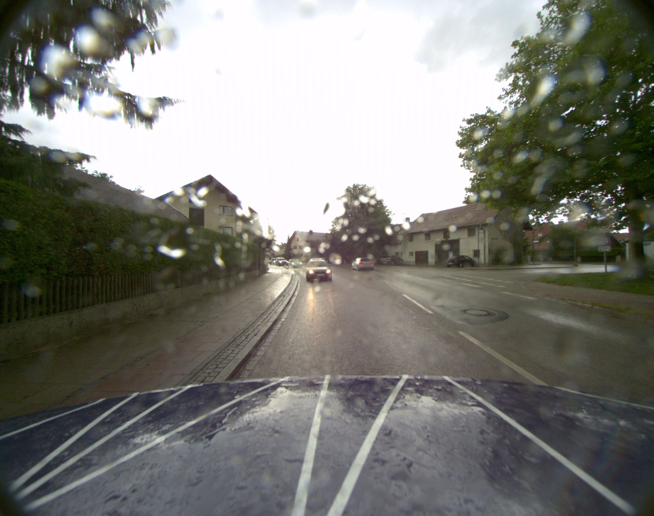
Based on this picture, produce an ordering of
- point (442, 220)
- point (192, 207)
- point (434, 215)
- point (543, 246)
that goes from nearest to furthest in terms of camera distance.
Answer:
point (192, 207) < point (442, 220) < point (434, 215) < point (543, 246)

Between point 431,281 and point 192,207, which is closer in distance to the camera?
point 431,281

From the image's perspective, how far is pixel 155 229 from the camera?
244 inches

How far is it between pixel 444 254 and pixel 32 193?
35.9 meters

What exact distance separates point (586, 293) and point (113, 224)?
14.7 meters

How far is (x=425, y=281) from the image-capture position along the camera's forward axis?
14208 mm

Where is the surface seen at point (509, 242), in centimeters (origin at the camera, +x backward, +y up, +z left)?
(-3039, 236, -2397)

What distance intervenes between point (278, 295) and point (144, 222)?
17.3 feet

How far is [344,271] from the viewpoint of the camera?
25.3 m

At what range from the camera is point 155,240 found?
6122mm

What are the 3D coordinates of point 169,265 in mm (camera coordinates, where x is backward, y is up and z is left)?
(-6683, -150, 4609)

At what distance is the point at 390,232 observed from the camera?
149 feet

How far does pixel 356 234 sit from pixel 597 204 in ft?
95.3

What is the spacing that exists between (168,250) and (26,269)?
3218 mm

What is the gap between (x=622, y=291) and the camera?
8424 millimetres

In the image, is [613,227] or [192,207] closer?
[613,227]

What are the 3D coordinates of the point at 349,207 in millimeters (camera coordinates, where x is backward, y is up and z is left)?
(-40268, 9317, -3764)

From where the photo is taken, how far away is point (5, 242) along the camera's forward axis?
3.17 metres

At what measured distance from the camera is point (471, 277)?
51.1ft

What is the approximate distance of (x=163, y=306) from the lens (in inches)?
251

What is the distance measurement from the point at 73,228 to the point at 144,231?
167 cm

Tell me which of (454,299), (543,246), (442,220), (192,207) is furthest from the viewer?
(543,246)

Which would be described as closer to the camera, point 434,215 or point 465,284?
point 465,284
